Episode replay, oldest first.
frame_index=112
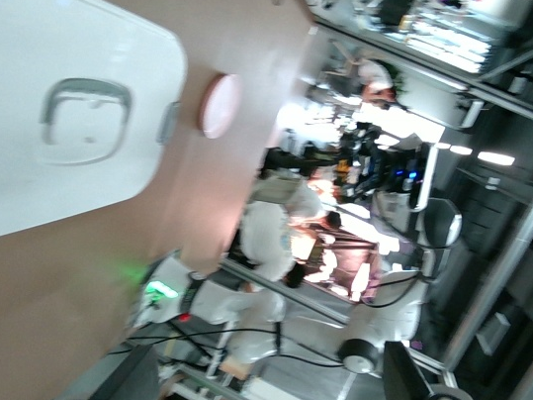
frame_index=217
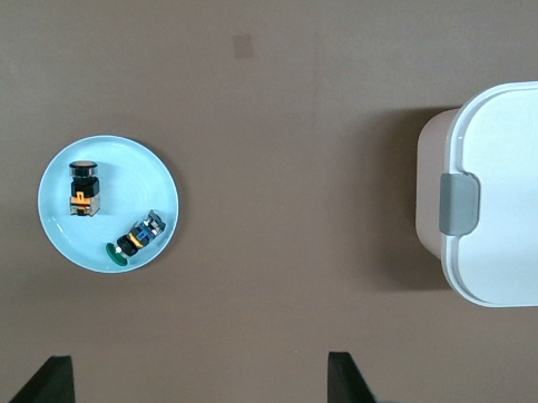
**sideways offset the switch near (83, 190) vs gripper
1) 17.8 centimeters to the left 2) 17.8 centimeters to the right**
1)

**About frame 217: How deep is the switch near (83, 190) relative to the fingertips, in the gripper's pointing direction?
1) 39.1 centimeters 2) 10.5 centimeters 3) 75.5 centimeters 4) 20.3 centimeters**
1)

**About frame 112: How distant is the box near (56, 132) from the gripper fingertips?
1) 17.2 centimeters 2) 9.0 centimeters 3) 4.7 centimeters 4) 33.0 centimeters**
4)

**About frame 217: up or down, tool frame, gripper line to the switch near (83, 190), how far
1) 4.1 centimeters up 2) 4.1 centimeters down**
1)

